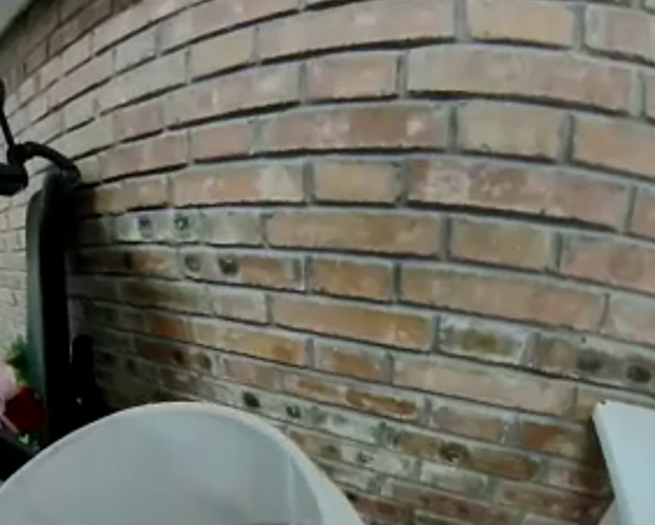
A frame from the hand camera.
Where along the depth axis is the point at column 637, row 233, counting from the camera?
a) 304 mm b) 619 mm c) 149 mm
a
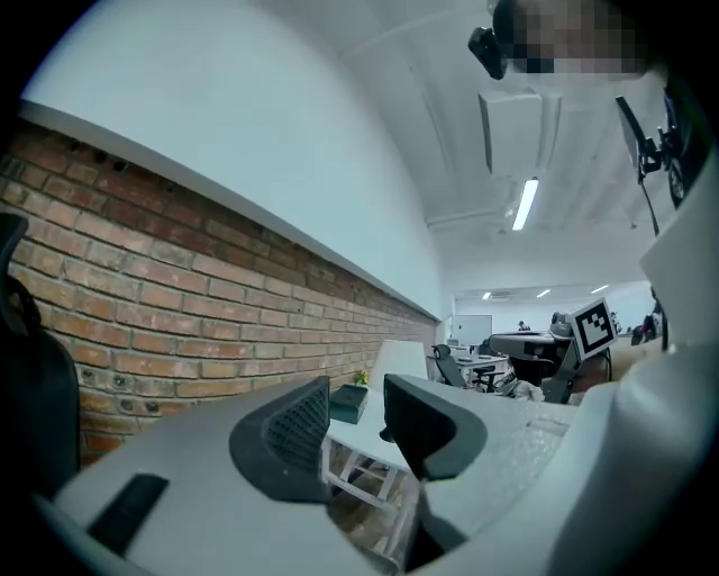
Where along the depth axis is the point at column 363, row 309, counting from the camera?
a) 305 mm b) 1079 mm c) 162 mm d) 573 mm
b
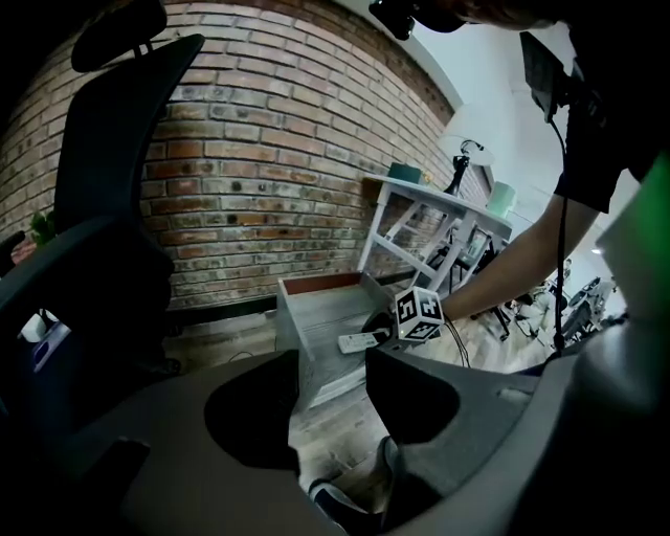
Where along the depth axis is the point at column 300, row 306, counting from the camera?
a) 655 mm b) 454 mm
b
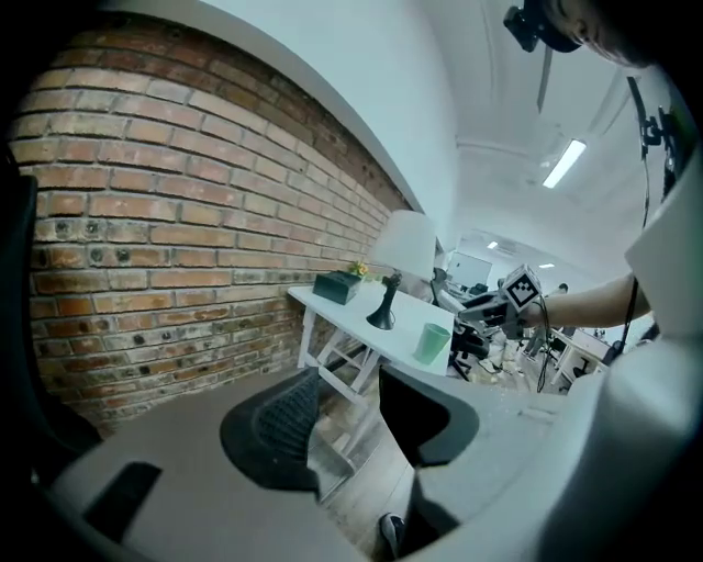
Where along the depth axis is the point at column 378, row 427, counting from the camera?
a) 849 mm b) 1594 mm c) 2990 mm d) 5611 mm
a
